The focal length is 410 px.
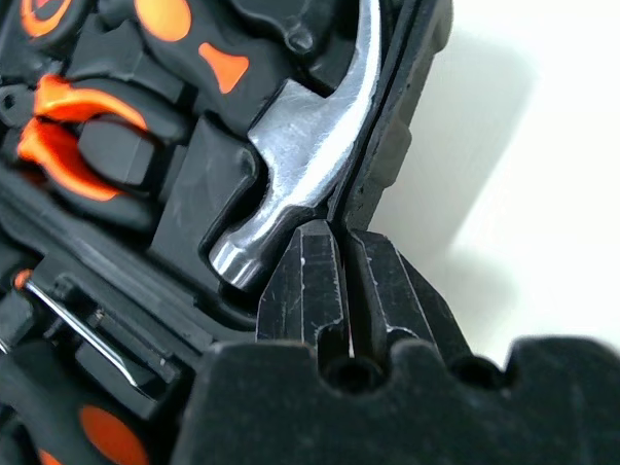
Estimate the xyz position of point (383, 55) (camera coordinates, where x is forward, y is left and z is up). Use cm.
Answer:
(10.8, -1.9, 4.7)

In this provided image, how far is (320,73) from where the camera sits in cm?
12.2

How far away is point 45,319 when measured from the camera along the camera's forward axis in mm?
162

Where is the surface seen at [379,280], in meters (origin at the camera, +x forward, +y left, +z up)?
(0.075, -0.013, -0.009)

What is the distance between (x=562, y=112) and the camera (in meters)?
0.142

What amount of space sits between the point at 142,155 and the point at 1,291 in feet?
0.286

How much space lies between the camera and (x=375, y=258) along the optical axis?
0.083 meters

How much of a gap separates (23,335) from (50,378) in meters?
0.028

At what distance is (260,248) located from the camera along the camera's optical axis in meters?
0.123

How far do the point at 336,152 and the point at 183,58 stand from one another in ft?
0.217

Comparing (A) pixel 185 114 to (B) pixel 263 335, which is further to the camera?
(A) pixel 185 114

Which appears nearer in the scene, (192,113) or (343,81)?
(343,81)

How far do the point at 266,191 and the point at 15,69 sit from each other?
16.1 cm

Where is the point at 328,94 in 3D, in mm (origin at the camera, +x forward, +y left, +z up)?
(121, -6, 42)

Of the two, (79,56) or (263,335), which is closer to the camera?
(263,335)

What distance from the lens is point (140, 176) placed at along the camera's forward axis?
153 mm

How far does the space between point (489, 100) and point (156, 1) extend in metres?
0.124

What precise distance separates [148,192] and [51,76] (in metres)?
0.075

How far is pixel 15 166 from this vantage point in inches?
7.15

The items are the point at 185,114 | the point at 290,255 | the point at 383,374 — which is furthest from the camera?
the point at 185,114

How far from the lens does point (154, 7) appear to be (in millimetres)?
136

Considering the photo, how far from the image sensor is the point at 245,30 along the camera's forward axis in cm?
13.0

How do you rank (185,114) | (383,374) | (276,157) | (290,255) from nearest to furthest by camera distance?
(383,374) → (290,255) → (276,157) → (185,114)
